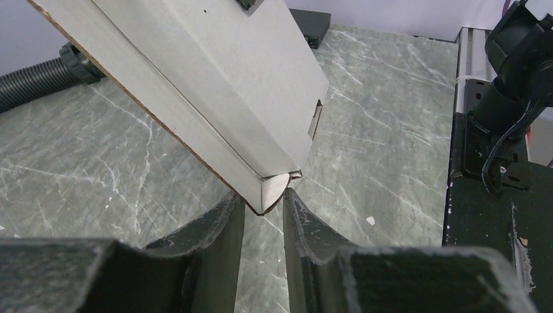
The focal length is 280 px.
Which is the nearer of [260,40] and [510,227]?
[260,40]

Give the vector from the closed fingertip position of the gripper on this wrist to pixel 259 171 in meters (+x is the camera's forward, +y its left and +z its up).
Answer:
(-0.006, 0.002, 0.011)

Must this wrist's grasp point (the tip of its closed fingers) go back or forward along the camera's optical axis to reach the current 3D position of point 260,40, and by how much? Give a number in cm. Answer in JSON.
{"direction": "back", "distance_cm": 1.8}

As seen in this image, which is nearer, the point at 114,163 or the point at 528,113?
the point at 528,113

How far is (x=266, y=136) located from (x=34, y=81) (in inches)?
20.48

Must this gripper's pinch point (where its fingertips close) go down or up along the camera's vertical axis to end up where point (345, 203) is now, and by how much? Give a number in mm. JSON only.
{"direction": "down", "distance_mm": 34}

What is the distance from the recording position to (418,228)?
0.30 metres

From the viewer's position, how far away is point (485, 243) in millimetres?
285

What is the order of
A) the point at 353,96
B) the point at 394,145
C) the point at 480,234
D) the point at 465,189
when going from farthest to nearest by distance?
the point at 353,96 → the point at 394,145 → the point at 465,189 → the point at 480,234

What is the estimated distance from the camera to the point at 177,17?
9.5 cm

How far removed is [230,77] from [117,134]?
0.37m

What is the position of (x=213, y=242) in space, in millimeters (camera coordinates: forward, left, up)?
(76, 17, -23)

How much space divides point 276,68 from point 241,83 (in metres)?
0.03

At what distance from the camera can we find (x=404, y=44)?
0.54m

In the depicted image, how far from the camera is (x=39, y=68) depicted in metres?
0.46

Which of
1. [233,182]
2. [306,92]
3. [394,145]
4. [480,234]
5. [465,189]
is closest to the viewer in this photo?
[233,182]

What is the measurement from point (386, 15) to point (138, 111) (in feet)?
1.71

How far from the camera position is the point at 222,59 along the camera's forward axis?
108 mm

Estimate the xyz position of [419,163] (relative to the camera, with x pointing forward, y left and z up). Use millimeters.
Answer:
(353, -181, -7)

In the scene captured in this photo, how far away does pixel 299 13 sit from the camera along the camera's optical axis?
0.58 meters

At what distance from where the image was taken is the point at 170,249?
0.07 metres

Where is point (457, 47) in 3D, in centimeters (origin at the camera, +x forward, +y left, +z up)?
(52.1, -34.0, 20.6)

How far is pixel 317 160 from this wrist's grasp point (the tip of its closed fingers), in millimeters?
222

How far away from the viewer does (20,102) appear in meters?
0.46

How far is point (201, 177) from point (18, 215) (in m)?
0.22

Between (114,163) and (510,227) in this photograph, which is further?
(114,163)

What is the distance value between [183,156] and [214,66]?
293 millimetres
